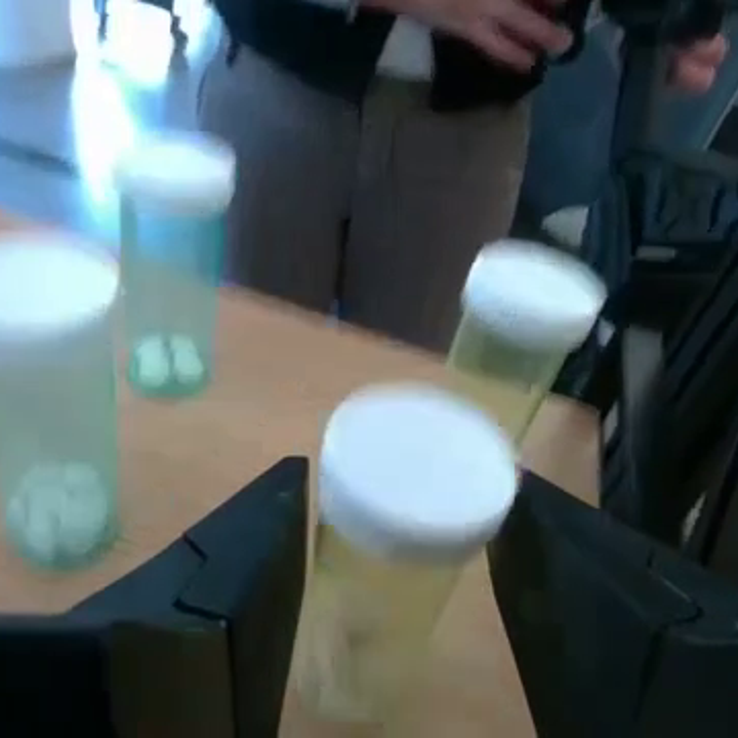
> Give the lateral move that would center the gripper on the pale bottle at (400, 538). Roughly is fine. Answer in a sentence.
The lateral offset of the pale bottle at (400, 538) from the gripper fingertips is 3 mm to the left.
